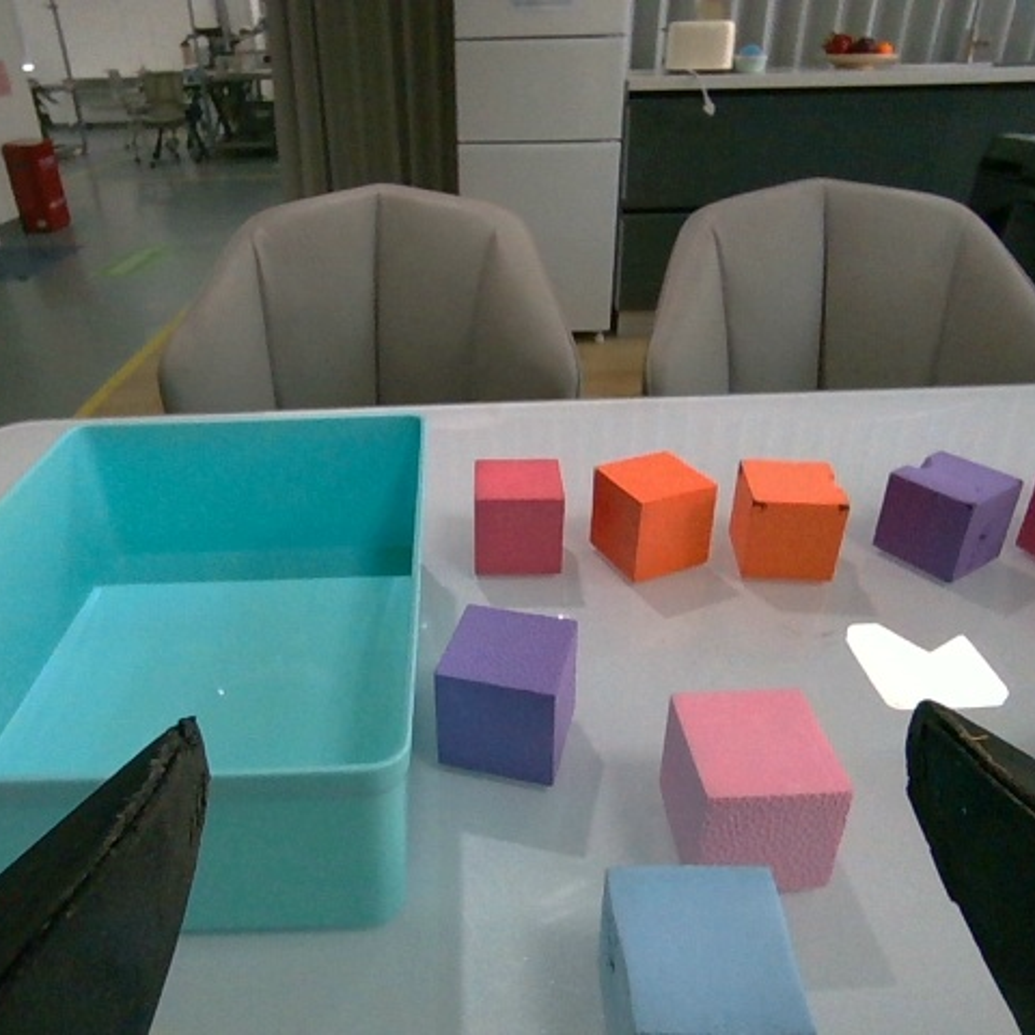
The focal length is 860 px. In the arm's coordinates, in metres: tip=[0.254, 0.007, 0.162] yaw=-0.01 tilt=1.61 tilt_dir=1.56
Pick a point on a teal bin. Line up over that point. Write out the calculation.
Teal bin: pixel (305, 842)
Spot straight below the gripper: below the image
Gap right in the image ≈ -0.060 m
Gap up in the image ≈ 0.148 m
Image right, in the arm's axes = (cos(yaw), sin(yaw)) = (cos(-0.01), sin(-0.01)) = (1.000, -0.010)
Image up, in the arm's axes = (-sin(yaw), cos(yaw)) = (0.010, 1.000)
Move = gap right × image right + gap up × image up = -0.060 × (1.000, -0.010) + 0.148 × (0.010, 1.000) = (-0.059, 0.149) m
New position = tip + move = (0.254, 0.007) + (-0.059, 0.149) = (0.195, 0.156) m
Distance to move = √((-0.059)² + 0.149²) = 0.160 m
Lined up before moving (within 0.02 m)? 0.160 ≥ 0.02, so no
